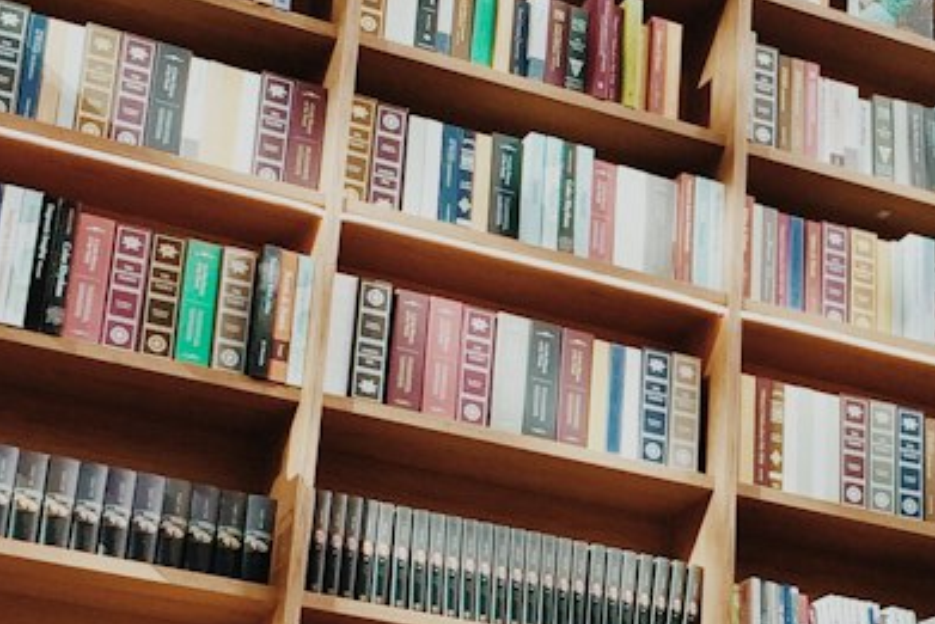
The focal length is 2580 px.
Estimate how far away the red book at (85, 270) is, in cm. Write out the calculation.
Edge pixels: (96, 213), (79, 342)
True size: about 19.3 cm
Size in the image = sqrt((96 - 79)^2 + (342 - 213)^2) = 130 px
Depth = focal length * true size / size in the image = 2580 * 19.3 / 130 = 383.0 cm
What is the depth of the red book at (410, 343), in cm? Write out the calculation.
Edge pixels: (413, 291), (404, 408)
True size: about 18.6 cm
Size in the image = sqrt((413 - 404)^2 + (408 - 291)^2) = 117 px
Depth = focal length * true size / size in the image = 2580 * 18.6 / 117 = 410.2 cm
